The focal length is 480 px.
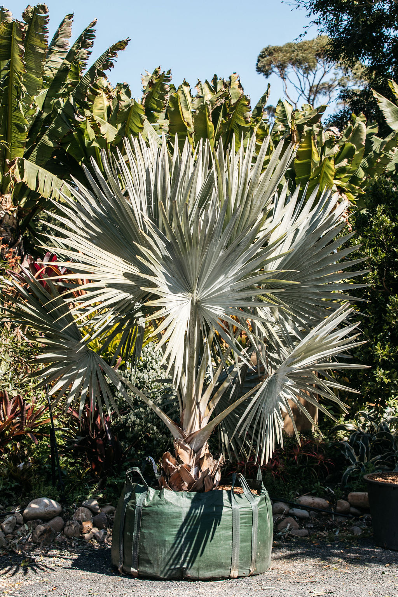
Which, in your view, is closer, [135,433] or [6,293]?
[6,293]

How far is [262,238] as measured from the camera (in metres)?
3.74

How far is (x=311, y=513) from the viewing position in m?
5.70

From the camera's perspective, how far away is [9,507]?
520 centimetres

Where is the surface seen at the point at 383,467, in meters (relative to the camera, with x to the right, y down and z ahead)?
(2.34, 2.15, 6.07)

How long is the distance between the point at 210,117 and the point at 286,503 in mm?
6278

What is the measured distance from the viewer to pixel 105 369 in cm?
417

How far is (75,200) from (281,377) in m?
8.49

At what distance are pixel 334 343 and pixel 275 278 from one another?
0.84 metres

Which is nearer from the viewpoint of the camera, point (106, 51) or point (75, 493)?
point (75, 493)

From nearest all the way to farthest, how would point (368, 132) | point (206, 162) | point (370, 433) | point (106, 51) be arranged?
1. point (206, 162)
2. point (370, 433)
3. point (106, 51)
4. point (368, 132)

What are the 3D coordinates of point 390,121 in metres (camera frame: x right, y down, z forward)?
(3.71, -3.41, 9.23)

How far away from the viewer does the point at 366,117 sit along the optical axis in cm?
1650

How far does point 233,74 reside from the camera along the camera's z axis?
32.1ft

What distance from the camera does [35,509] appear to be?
16.2 ft

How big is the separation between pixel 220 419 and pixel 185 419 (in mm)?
355

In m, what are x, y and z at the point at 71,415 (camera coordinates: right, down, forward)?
(-1.64, 1.50, 6.15)

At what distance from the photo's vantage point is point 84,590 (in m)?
3.65

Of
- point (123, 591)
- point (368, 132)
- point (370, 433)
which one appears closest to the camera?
point (123, 591)

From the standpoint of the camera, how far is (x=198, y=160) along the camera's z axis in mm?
4254

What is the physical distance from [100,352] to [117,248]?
100cm

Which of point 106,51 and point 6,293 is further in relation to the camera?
point 106,51

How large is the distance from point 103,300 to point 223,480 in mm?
2125
